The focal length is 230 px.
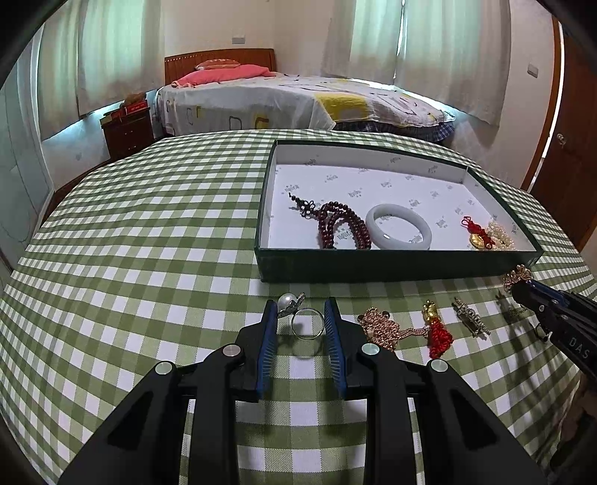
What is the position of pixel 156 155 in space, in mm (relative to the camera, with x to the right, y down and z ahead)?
(-285, -186, 355)

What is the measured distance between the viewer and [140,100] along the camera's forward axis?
1.287 metres

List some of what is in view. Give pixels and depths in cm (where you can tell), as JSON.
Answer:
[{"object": "dark red bead bracelet", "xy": [341, 227]}, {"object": "bed", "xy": [298, 100], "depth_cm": 53.6}, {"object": "pearl", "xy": [307, 324], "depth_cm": 14.3}, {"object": "white bangle", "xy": [398, 231]}]

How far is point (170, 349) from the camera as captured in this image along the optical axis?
0.395 ft

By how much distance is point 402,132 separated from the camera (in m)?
0.853

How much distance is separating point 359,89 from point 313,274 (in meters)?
1.226

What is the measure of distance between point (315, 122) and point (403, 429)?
0.624 m

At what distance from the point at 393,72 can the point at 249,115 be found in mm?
1515

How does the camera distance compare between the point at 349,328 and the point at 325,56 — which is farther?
the point at 325,56

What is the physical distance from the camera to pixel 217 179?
27.4cm

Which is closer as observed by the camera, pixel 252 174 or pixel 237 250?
pixel 237 250

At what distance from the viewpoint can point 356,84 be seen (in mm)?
1307

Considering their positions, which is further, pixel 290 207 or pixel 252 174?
pixel 252 174

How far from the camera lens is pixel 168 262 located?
0.172m

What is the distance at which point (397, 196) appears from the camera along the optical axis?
26.3cm

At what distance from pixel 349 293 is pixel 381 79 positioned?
1998 millimetres

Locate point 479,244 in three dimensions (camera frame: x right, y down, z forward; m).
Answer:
(0.202, -0.006, 0.204)

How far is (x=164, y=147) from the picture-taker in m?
0.384
